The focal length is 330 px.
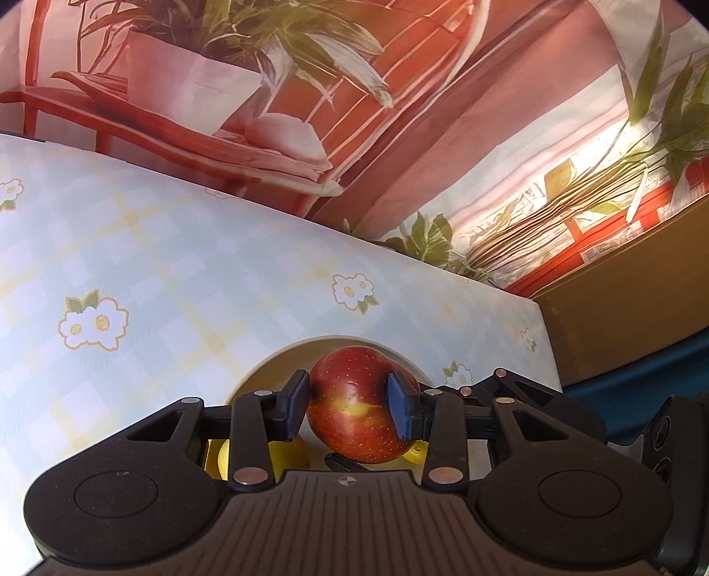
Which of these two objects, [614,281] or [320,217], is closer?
[320,217]

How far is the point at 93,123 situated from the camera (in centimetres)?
24.2

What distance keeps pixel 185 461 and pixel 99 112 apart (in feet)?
1.21

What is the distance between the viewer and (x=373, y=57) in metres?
0.23

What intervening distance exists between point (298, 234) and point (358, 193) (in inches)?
6.06

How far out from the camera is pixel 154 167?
30.9 cm

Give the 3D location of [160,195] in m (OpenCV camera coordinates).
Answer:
(-0.142, -0.079, 0.213)

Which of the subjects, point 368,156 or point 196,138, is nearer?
point 196,138

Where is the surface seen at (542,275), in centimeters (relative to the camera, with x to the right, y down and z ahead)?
(38.8, -4.8, 58.4)

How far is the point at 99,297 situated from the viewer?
161 mm

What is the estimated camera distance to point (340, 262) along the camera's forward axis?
288 mm

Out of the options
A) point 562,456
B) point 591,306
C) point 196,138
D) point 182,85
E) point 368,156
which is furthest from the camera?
point 591,306

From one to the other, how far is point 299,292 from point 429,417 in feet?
0.54

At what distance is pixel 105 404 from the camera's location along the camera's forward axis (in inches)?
5.55

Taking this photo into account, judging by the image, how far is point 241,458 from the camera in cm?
6.6

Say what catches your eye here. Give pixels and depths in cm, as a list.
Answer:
- red apple (356, 407): 14.1 cm
- counter (177, 275): 19.8 cm

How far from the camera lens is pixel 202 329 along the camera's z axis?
0.19 metres

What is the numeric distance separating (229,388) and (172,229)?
0.12m
